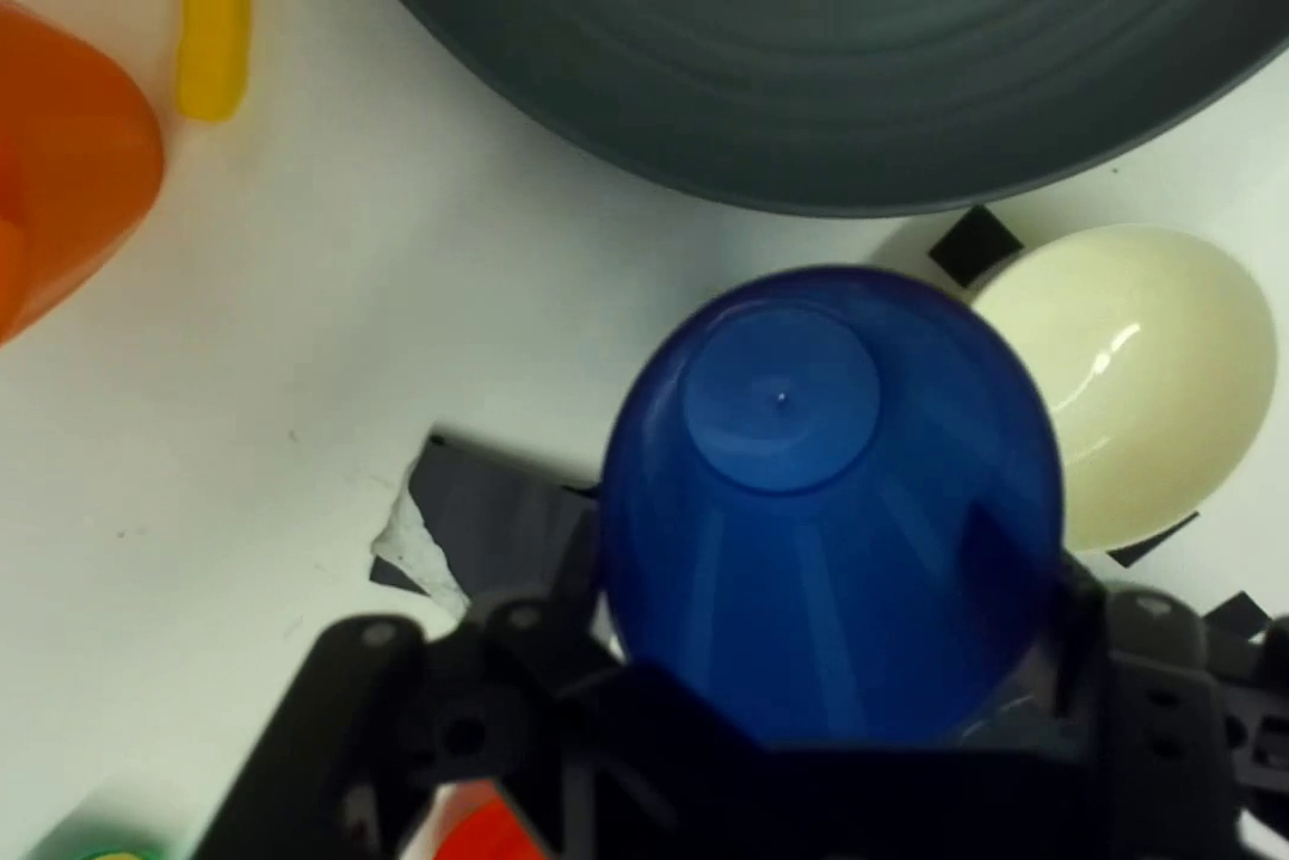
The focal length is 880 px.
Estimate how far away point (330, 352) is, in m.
0.23
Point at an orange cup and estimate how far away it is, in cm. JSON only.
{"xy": [5, 123], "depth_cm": 13.6}
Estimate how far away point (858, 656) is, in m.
0.15
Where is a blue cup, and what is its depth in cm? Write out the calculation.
Position in the image: (833, 527)
Edges: (602, 505), (1061, 505)
Size in pixels = 1061 − 602 = 459 px
Real size ≈ 7.4 cm
Depth = focal length × real size / size in pixels = 880 × 7.4 / 459 = 14.2 cm
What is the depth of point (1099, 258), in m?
0.20
